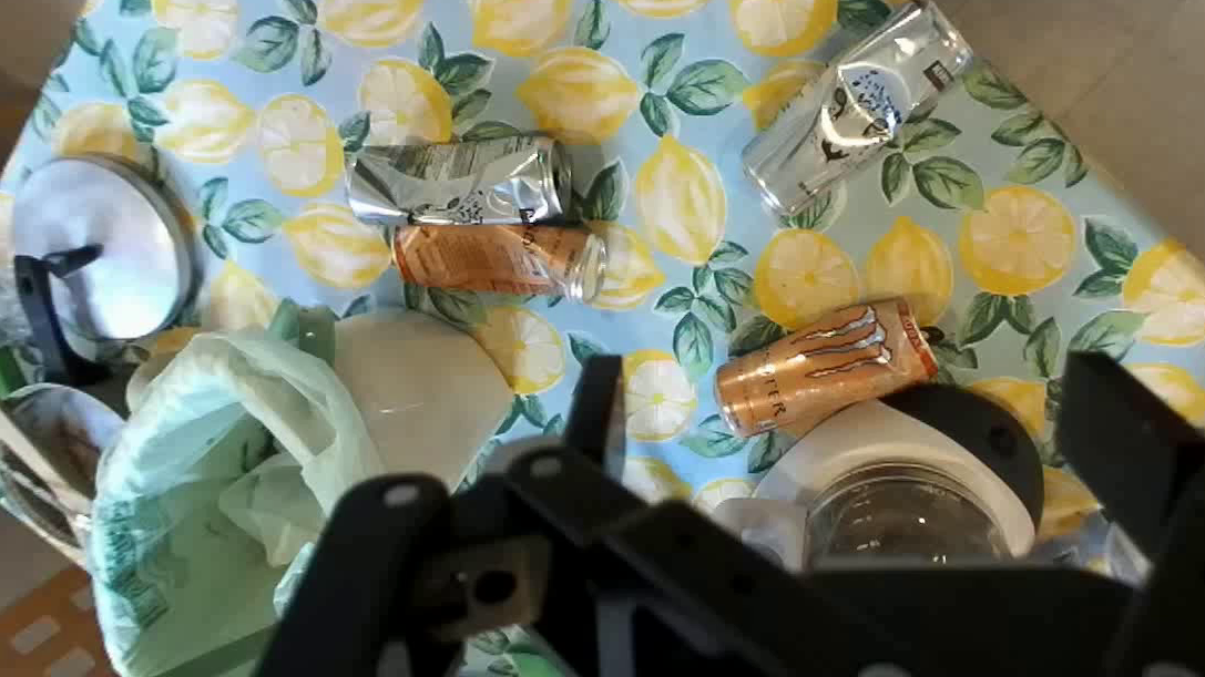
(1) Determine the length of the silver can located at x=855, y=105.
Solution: 15.1 cm
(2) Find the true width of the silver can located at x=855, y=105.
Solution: 6.2 cm
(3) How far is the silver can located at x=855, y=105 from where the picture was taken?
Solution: 49.8 cm
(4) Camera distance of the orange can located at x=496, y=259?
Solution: 60.4 cm
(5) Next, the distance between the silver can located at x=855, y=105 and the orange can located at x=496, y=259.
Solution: 28.3 cm
